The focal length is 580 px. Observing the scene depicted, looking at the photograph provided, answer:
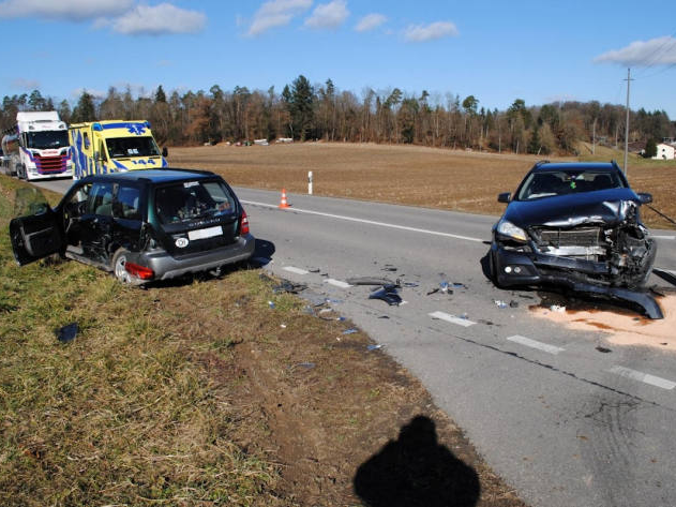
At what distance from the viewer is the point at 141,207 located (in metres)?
7.67

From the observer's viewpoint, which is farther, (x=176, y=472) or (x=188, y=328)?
(x=188, y=328)

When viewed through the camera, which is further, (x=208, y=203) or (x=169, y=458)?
(x=208, y=203)

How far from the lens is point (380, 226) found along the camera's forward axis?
44.8 ft

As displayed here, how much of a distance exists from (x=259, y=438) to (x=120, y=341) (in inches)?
100

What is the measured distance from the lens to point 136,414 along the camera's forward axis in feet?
14.4

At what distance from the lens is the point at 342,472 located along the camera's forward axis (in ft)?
12.1

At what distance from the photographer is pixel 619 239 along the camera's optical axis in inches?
280

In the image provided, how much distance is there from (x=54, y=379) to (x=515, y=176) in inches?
1927

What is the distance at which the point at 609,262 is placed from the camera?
697cm

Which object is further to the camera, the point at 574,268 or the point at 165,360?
the point at 574,268

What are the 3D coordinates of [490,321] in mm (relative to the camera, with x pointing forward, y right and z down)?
(6654, 1759, 780)

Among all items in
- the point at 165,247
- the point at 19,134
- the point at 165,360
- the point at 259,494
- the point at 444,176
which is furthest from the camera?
the point at 444,176

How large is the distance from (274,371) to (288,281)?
3.43 m

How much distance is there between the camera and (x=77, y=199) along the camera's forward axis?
373 inches

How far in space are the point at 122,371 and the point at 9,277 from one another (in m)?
5.15

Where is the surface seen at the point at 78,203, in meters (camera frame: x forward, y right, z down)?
(9.39, -4.17, -0.81)

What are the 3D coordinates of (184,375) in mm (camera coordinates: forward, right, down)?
(4961, -1308, 1043)

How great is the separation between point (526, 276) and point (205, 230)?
431 cm

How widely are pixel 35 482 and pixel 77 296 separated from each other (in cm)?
462

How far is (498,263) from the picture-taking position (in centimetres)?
747

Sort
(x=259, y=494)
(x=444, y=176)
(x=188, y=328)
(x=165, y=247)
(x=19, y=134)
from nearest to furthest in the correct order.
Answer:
(x=259, y=494) < (x=188, y=328) < (x=165, y=247) < (x=19, y=134) < (x=444, y=176)

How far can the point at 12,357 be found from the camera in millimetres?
5666
